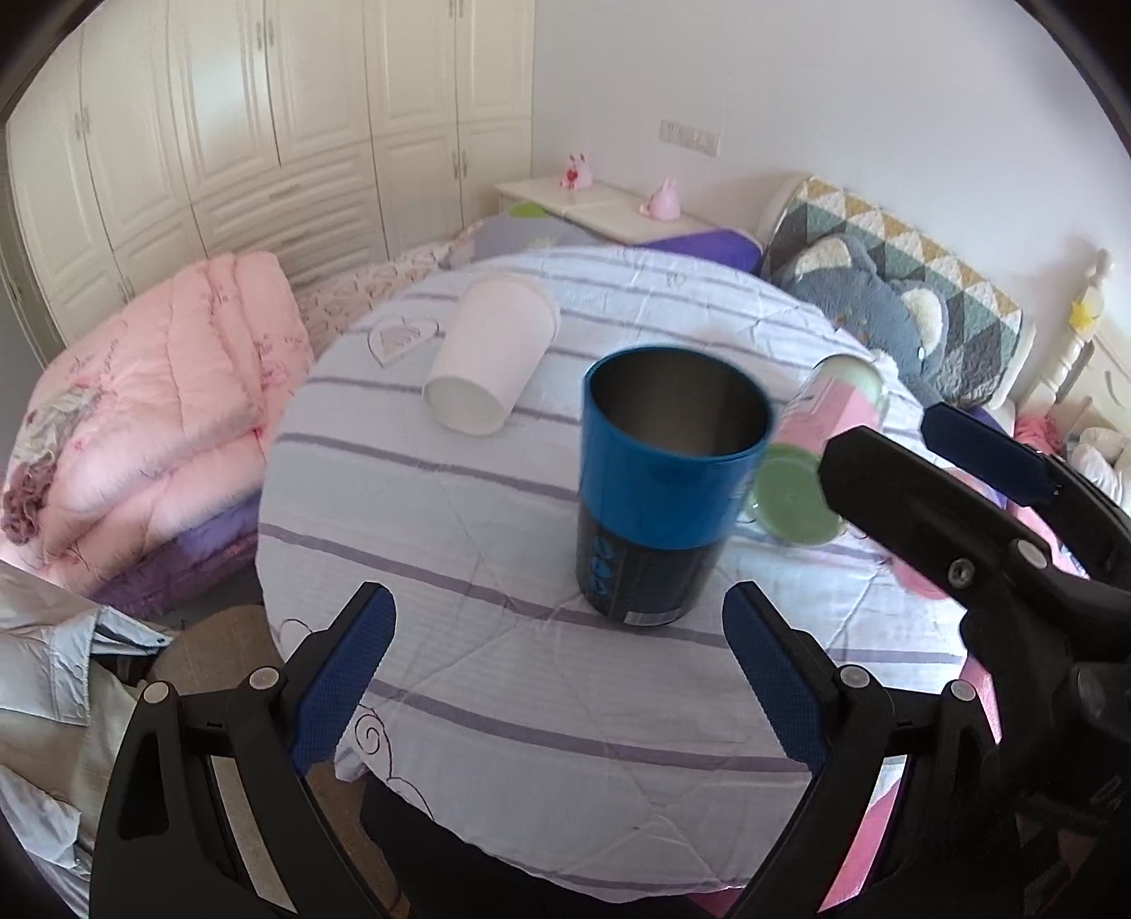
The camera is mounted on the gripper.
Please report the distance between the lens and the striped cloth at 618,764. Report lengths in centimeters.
around 15.0 cm
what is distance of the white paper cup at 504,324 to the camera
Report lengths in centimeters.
around 25.8 cm
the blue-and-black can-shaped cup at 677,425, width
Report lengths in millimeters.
around 57 mm
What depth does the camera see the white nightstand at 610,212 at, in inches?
around 50.8 in
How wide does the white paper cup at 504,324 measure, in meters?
around 0.061 m
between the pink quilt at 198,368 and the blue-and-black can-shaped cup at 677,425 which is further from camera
the pink quilt
